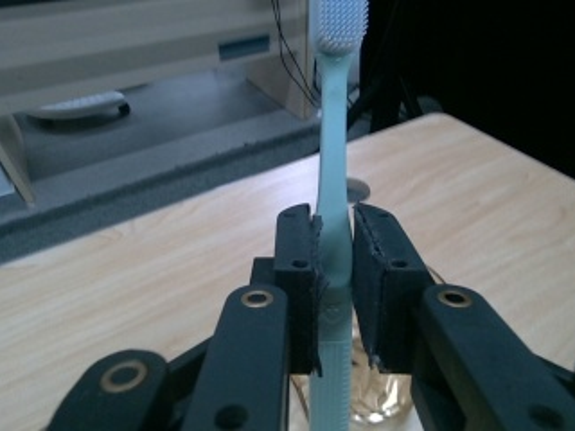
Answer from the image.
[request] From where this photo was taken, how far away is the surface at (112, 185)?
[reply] 154.4 cm
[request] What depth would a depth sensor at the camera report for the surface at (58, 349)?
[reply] 32.0 cm
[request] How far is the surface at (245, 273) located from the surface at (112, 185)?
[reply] 134.7 cm
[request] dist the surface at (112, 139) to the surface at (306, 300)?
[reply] 195.5 cm
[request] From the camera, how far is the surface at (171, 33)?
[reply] 138.7 cm
